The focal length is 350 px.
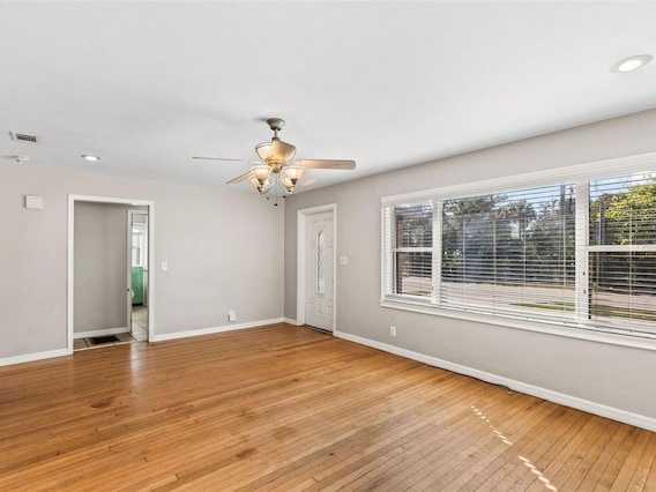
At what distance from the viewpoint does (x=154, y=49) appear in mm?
1826

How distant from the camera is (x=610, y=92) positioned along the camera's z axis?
8.25ft

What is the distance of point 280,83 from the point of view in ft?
7.36

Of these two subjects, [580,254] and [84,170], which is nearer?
[580,254]

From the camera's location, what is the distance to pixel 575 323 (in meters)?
3.20

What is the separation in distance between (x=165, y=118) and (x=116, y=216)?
12.5 feet

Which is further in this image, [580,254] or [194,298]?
[194,298]

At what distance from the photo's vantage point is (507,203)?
3.69 metres

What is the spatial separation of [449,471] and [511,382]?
1687mm

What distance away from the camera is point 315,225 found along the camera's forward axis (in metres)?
6.23

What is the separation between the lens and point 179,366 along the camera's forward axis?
4136mm

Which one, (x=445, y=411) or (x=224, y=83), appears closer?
(x=224, y=83)

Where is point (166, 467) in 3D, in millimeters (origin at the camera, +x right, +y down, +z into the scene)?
(-1048, 1434, 2216)

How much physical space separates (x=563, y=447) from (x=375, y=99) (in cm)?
283

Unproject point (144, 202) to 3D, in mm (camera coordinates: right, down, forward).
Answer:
(-2768, -654, 5139)

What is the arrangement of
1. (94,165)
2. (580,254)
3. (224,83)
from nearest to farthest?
1. (224,83)
2. (580,254)
3. (94,165)

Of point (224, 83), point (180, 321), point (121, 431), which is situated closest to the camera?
point (224, 83)

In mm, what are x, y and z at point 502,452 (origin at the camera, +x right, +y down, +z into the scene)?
(1218, 1442, 2489)

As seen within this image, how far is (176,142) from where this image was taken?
341 centimetres

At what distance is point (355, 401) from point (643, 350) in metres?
2.35

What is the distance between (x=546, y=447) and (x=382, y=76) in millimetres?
2808

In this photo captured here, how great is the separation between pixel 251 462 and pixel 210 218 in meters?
4.26

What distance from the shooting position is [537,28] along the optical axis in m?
1.78
